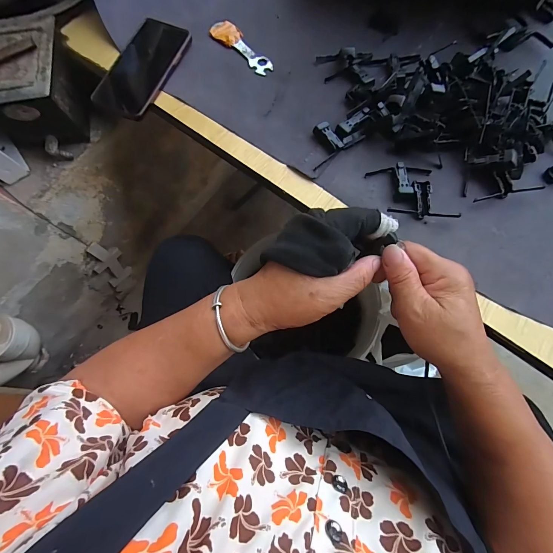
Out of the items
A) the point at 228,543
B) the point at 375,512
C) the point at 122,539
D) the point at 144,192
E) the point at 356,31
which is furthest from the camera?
the point at 144,192

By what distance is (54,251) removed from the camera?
0.581 meters

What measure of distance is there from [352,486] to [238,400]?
107 millimetres

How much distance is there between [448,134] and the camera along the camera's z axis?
1.262 feet

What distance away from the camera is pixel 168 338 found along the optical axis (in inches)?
9.99

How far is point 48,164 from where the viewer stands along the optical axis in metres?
0.507

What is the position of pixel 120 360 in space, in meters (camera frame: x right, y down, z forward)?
(-0.131, 0.070, 0.254)

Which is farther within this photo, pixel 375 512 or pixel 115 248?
pixel 115 248

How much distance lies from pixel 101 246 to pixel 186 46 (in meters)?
0.430

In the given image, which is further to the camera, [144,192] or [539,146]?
[144,192]

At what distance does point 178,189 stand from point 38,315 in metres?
0.429

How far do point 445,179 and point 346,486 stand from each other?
36.3 cm

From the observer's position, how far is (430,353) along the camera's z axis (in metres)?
0.228

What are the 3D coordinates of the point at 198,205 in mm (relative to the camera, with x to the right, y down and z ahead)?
(-230, -211, 898)

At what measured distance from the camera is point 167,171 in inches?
28.46

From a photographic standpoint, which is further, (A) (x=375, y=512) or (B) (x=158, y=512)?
(A) (x=375, y=512)

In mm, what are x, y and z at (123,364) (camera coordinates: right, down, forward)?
(-126, 73, 251)

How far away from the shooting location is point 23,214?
1.612ft

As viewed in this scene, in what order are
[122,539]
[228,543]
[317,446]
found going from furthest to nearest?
[317,446] → [228,543] → [122,539]

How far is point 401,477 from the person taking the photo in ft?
0.808

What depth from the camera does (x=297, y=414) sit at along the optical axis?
24.2 centimetres

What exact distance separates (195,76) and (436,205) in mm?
376

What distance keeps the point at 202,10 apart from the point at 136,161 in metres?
0.290
